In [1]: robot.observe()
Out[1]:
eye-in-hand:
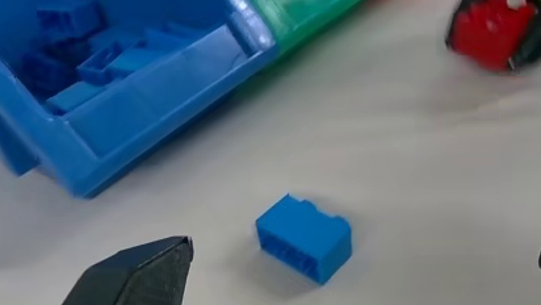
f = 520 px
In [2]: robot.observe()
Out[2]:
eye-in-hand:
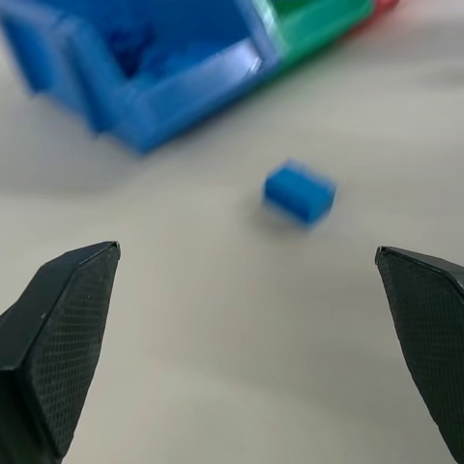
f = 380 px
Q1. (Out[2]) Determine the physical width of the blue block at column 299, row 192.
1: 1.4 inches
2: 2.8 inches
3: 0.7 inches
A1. 1: 1.4 inches

